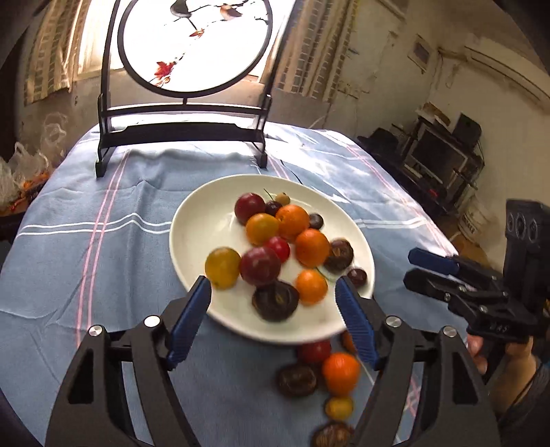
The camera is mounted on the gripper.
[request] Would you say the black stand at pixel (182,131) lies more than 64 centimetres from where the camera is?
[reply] No
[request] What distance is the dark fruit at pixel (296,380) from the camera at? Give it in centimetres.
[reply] 14.6 centimetres
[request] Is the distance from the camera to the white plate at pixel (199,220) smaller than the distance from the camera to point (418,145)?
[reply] Yes
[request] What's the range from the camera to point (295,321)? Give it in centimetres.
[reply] 20.3 centimetres
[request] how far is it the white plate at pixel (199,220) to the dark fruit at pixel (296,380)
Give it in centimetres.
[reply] 21.2 centimetres
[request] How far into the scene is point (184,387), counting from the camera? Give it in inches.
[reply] 5.1 inches
